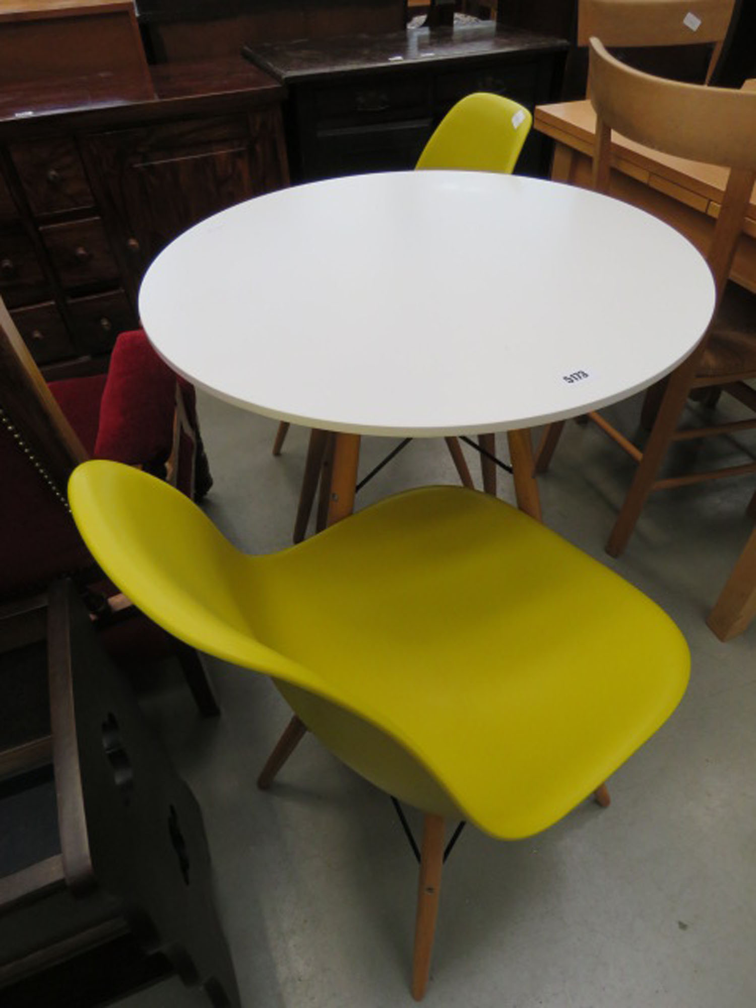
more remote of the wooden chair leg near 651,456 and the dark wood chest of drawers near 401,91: dark wood chest of drawers
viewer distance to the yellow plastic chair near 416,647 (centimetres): 82.5
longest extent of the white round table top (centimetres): 67.6
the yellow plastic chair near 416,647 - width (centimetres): 54.2
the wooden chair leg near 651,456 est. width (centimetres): 3.6
